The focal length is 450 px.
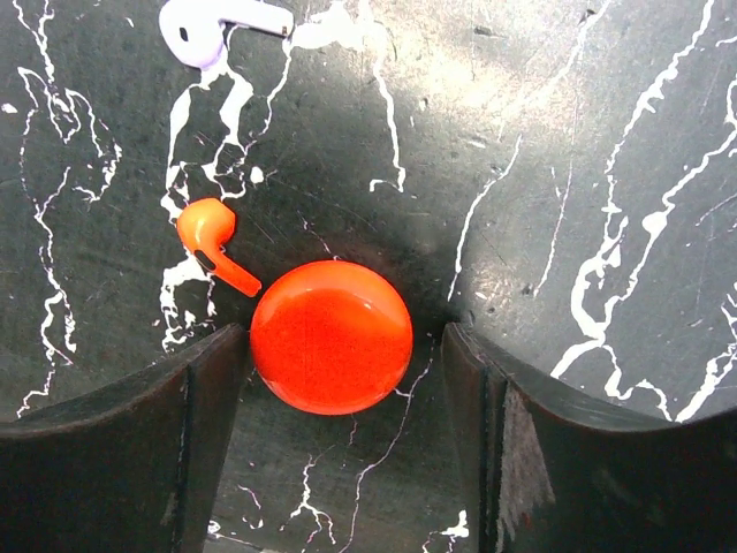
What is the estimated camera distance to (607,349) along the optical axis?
15.4 cm

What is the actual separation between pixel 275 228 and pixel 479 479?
0.090m

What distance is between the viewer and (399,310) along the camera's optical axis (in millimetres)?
133

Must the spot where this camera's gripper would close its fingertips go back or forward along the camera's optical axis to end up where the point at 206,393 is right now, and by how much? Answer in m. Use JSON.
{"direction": "back", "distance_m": 0.044}

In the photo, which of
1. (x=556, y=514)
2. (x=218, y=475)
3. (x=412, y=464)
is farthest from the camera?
(x=412, y=464)

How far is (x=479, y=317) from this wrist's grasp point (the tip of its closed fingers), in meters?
0.045

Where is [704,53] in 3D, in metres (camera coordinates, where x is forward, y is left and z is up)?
(0.123, -0.092, 0.062)

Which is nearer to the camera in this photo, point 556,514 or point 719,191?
point 556,514

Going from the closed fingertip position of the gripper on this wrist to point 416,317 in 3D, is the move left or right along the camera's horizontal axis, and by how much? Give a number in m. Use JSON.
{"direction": "right", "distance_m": 0.024}

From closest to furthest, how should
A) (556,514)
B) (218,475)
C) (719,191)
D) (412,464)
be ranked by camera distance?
(556,514)
(218,475)
(719,191)
(412,464)

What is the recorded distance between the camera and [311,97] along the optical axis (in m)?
0.127

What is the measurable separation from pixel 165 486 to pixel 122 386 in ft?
0.071

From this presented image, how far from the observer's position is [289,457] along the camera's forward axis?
0.558ft

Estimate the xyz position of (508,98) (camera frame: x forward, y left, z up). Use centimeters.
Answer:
(12.7, -3.9, 5.1)

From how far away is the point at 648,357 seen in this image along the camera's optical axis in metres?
0.155

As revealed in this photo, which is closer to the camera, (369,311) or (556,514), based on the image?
(556,514)

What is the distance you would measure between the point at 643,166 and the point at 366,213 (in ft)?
0.273

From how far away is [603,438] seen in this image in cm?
5.2

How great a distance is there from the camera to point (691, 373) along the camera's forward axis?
0.515 ft

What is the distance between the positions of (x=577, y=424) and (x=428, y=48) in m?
0.103

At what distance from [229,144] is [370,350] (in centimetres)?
7.2

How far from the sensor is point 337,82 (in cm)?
12.6

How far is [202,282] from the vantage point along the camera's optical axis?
146 mm

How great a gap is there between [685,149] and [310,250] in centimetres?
11.6

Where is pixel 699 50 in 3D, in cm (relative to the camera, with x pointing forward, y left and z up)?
(12.3, -9.0, 6.3)

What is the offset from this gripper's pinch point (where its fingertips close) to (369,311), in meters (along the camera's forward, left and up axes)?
(-0.023, -0.008, 0.008)

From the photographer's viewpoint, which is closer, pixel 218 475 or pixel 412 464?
pixel 218 475
